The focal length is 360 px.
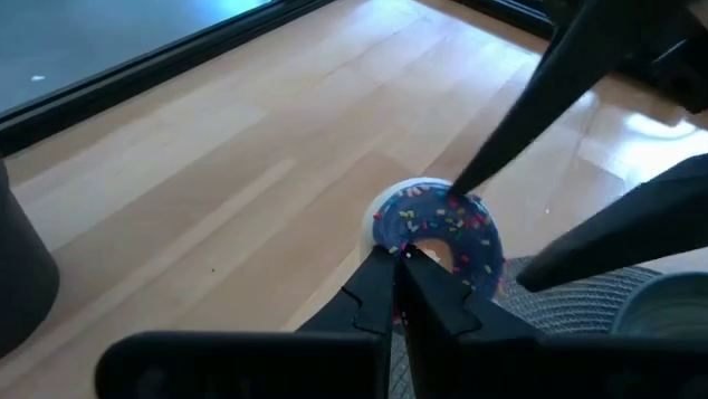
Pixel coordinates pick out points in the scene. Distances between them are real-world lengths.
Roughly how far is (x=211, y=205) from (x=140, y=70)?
0.518ft

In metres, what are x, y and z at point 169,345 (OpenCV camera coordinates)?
(-0.017, 0.014, 0.034)

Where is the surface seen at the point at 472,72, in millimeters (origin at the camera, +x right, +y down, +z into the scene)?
(133, -142, 402)

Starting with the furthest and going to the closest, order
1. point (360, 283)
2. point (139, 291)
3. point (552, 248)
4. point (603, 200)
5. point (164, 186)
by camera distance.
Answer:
point (603, 200)
point (164, 186)
point (139, 291)
point (552, 248)
point (360, 283)

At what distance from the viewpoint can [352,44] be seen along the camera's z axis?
414 mm

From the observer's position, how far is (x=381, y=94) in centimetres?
35.9

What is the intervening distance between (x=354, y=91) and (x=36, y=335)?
0.297 m

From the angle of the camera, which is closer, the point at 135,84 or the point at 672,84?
the point at 672,84

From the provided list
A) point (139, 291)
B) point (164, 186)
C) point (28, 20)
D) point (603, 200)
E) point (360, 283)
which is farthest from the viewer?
point (28, 20)

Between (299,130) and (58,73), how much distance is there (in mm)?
225

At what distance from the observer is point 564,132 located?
0.350 meters

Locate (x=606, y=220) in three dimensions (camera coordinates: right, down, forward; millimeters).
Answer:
(67, 6, 95)

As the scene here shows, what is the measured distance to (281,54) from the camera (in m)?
0.386

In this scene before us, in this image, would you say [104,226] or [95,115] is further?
[95,115]

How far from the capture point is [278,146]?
29.9 centimetres

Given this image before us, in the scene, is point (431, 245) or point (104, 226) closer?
point (431, 245)

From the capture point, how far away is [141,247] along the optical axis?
23.0cm

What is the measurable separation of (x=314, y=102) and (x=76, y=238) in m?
0.213

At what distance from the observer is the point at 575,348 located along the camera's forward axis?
35 millimetres

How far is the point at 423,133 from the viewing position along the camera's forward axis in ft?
1.077

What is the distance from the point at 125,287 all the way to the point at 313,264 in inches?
4.36

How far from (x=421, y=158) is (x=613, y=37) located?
223 mm

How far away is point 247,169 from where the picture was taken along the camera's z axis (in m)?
0.280
